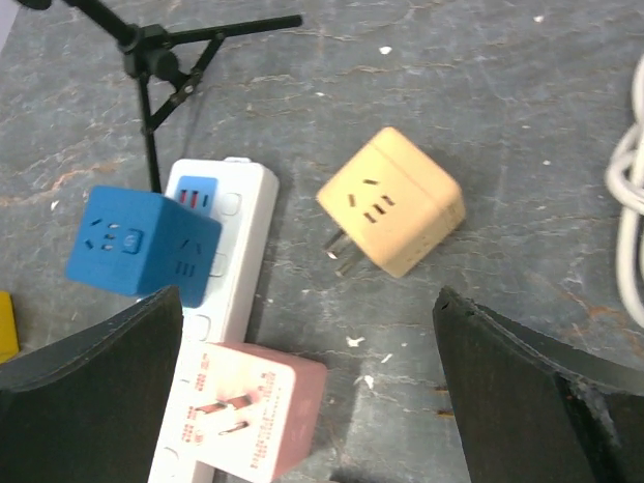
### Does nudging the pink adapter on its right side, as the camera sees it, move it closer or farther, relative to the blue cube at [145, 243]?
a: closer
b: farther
a

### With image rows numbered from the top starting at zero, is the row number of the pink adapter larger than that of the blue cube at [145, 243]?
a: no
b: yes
b

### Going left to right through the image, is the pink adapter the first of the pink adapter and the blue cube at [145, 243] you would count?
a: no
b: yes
a

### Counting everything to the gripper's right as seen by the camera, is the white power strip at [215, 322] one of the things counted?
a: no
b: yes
a

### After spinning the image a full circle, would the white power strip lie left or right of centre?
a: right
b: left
b

